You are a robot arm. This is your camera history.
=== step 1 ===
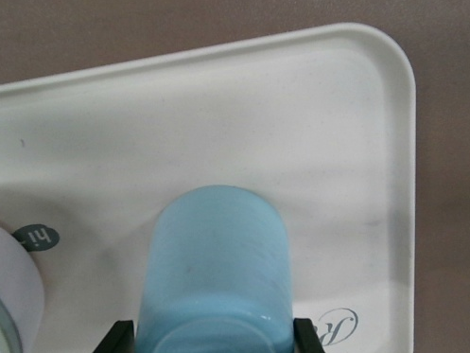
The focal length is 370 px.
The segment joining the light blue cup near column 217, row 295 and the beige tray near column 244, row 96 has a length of 95 millimetres.
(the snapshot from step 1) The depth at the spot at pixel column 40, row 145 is 180 millimetres.
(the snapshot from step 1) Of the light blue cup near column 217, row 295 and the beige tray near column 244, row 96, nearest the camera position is the light blue cup.
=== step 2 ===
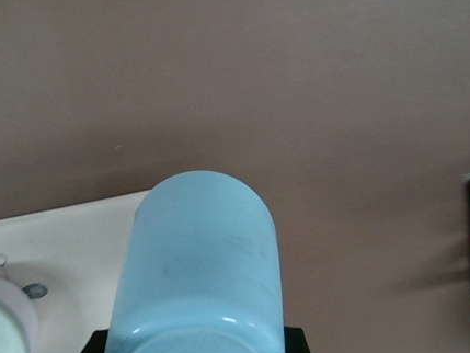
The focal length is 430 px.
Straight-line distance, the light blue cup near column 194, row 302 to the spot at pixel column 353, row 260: 316 millimetres.
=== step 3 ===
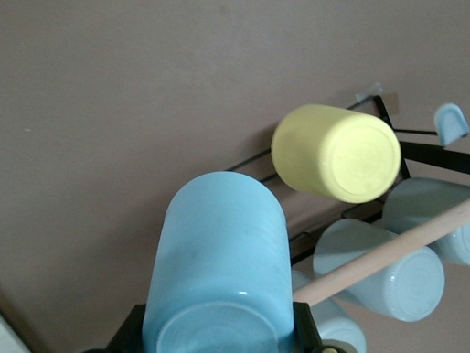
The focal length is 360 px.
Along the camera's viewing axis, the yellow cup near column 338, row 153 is 219 millimetres out.
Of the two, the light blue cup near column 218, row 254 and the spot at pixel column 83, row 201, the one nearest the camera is the light blue cup near column 218, row 254.
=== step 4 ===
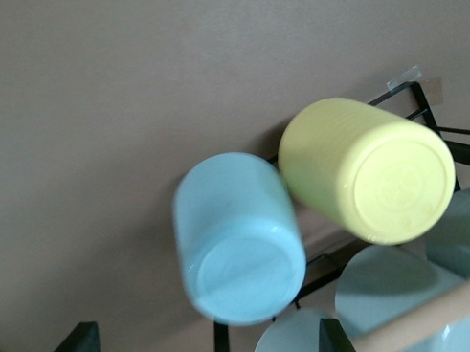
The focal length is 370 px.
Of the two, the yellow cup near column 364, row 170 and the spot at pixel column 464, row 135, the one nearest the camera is the yellow cup near column 364, row 170.
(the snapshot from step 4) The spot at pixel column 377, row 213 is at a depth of 167 millimetres.
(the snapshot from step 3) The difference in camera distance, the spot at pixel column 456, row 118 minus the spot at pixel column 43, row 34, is -97 millimetres.
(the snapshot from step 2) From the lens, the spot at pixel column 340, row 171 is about 392 millimetres away.
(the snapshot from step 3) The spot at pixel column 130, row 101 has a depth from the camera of 351 millimetres.
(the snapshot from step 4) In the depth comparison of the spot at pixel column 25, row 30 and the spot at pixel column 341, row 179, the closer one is the spot at pixel column 341, row 179.
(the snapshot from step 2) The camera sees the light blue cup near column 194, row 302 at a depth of 126 millimetres.
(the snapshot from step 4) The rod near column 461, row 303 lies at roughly 167 millimetres from the camera.
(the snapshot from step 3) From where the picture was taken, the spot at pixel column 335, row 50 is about 370 millimetres away.
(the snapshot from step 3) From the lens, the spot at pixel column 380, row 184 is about 228 millimetres away.
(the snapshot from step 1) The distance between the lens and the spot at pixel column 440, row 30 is 170 millimetres.
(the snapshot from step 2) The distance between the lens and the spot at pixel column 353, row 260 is 412 millimetres.
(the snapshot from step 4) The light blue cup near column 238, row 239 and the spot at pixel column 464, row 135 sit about 274 millimetres from each other.
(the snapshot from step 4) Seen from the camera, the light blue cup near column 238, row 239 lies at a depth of 167 millimetres.
